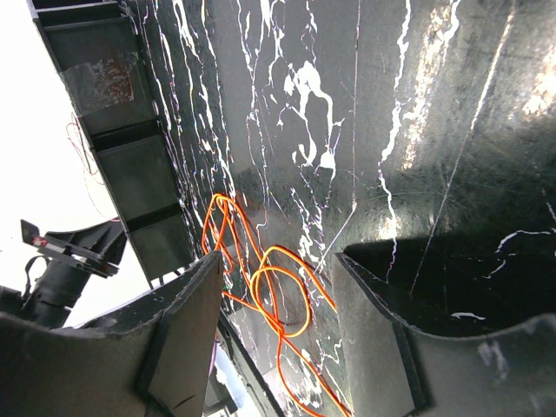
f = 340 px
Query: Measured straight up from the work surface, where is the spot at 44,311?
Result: It's 0.207 metres up.
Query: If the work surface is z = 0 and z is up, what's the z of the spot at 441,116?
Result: It's 0.000 metres up.
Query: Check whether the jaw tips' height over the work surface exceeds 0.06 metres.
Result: no
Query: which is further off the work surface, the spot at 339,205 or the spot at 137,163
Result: It's the spot at 137,163.
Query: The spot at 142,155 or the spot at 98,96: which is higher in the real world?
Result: It's the spot at 98,96.
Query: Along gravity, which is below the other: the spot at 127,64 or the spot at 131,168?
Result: The spot at 127,64 is lower.
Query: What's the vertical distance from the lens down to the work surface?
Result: The camera is at 0.074 metres.
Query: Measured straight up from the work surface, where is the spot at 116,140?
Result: Its height is 0.050 metres.
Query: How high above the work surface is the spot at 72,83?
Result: It's 0.070 metres up.
